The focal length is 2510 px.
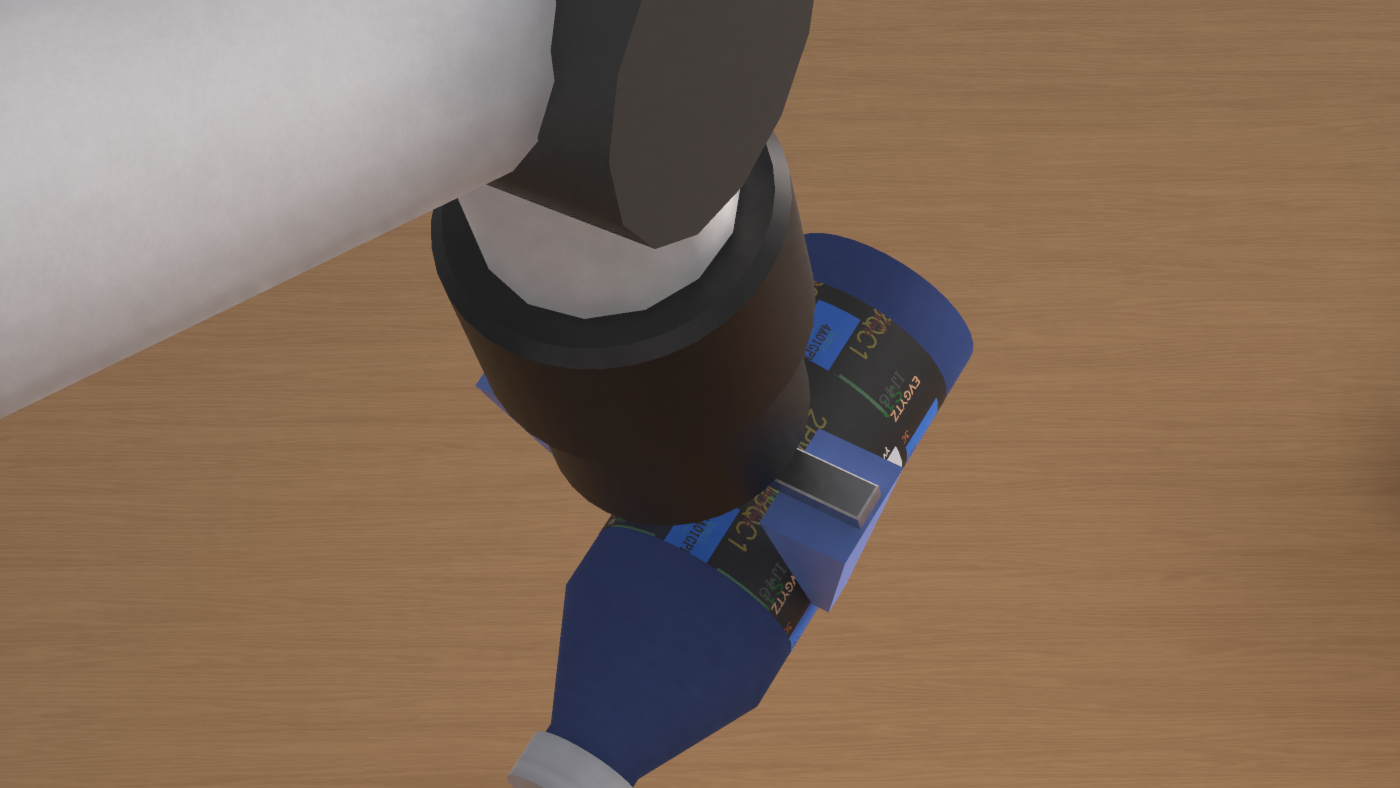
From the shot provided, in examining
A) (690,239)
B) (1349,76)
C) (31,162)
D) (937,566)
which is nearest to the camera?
(31,162)

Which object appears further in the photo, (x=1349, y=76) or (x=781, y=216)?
(x=1349, y=76)

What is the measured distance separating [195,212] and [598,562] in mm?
300

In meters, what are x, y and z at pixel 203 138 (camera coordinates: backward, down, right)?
(-0.340, -0.035, -0.067)

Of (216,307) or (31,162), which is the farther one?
(216,307)

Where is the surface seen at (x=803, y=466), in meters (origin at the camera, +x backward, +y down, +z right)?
(-0.577, 0.017, 0.024)

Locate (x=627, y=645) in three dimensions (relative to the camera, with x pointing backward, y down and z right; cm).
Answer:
(-61.6, 6.2, -1.8)

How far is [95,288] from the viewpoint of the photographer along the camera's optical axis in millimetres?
326

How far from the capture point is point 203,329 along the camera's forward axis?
2439mm

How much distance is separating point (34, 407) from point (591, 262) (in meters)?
1.97

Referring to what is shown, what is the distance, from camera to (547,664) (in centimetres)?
212.3

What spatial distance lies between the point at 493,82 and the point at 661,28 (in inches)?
1.27

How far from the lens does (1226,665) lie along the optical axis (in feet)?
6.96

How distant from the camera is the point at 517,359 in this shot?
500 mm

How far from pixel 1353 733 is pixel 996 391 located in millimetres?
489

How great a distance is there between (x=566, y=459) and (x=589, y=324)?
0.235 feet

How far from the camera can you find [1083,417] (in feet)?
7.70

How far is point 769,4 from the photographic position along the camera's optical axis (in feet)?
1.46

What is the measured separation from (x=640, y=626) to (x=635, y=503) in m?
0.06

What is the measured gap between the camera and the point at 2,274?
0.31 metres

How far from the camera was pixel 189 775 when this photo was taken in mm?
2036

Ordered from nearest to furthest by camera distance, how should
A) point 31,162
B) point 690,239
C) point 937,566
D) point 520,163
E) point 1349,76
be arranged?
1. point 31,162
2. point 520,163
3. point 690,239
4. point 937,566
5. point 1349,76
